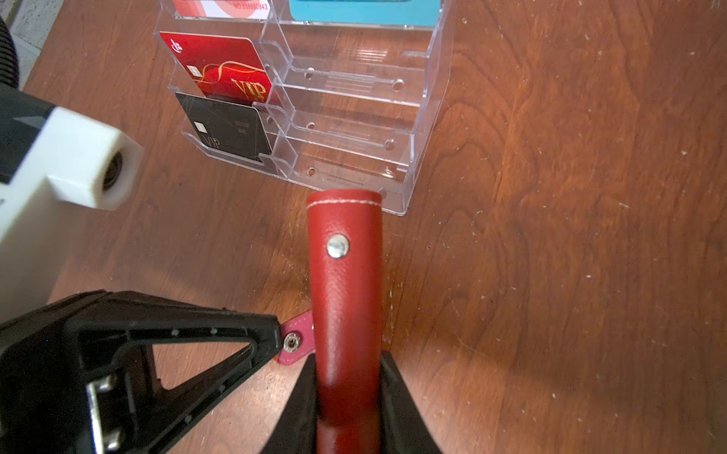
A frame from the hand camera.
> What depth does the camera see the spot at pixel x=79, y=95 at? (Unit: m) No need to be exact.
I'd say 0.35 metres.
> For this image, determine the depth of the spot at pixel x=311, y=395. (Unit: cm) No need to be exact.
Approximately 7 centimetres.
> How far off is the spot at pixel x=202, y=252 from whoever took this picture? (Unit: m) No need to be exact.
About 0.23 metres from the camera.
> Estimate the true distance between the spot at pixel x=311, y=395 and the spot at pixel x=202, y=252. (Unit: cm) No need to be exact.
About 20 centimetres.
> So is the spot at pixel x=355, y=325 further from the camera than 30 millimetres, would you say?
Yes.
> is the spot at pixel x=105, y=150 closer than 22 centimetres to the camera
Yes.
